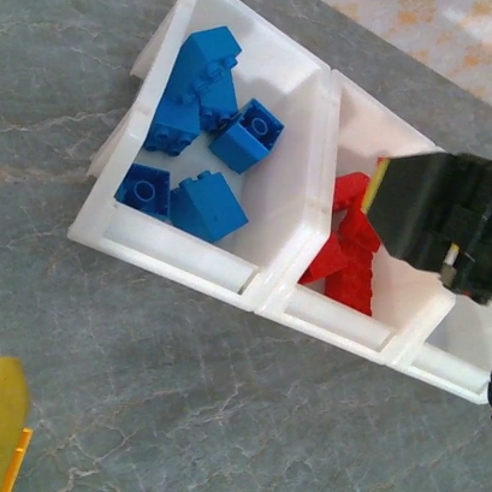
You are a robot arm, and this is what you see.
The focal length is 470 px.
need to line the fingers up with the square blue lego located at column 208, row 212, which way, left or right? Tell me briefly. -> Looks like left.
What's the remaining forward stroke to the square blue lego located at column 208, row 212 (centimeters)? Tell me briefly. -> Around 19.2 cm forward.
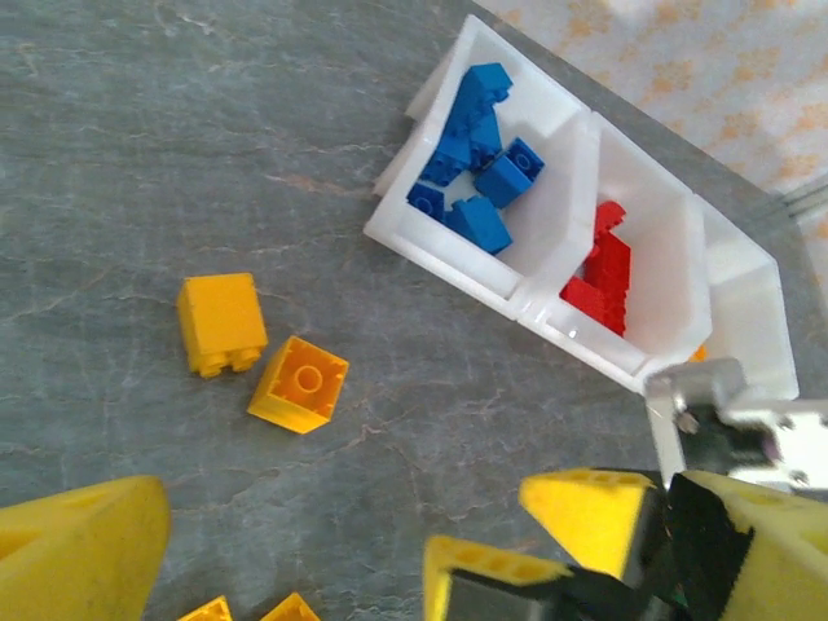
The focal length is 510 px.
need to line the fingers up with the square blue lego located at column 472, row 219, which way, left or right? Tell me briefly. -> Looks like right.
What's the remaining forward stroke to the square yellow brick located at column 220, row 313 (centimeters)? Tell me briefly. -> Around 14.5 cm forward.
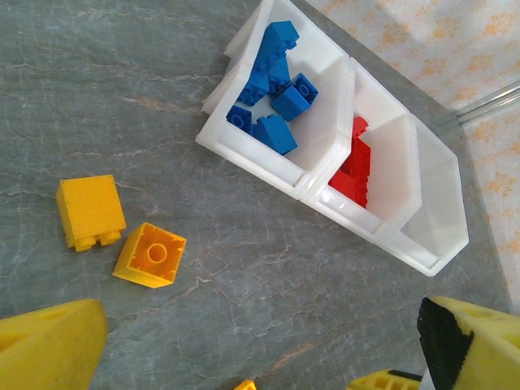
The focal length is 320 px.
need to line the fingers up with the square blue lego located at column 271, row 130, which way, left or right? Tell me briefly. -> Looks like right.
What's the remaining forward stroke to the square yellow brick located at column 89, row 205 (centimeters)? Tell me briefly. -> Around 10.9 cm forward.
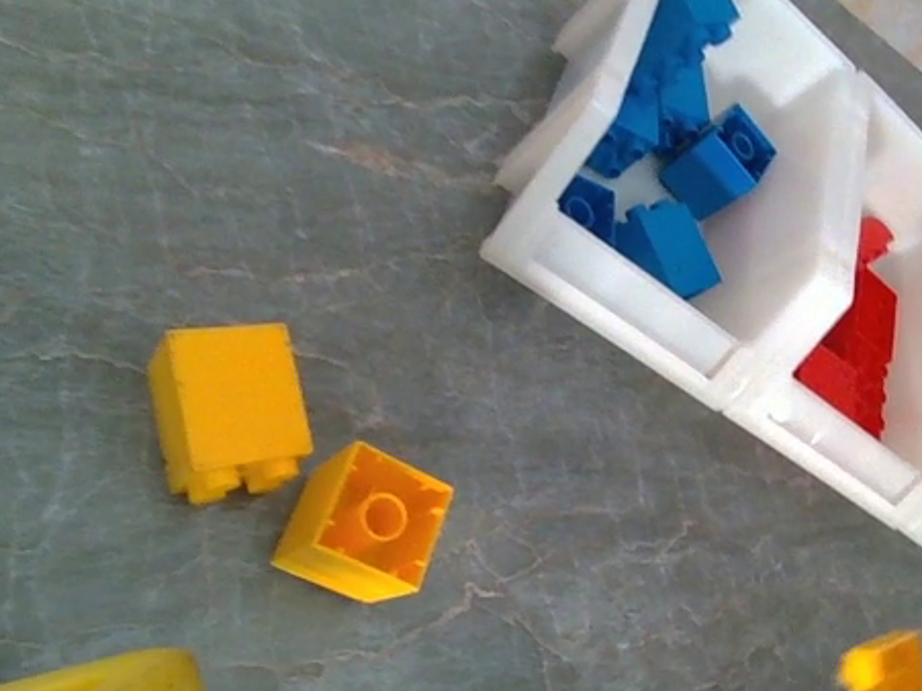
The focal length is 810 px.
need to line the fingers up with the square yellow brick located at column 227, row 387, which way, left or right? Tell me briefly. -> Looks like left.
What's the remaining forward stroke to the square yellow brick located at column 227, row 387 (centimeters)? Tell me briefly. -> Around 12.2 cm forward.
